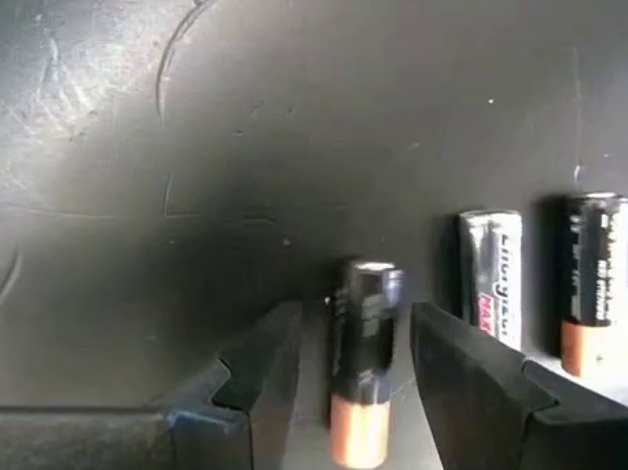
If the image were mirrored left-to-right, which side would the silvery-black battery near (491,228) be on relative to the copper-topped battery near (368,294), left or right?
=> Left
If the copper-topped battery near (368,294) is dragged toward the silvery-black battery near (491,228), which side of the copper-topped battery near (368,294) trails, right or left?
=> Left
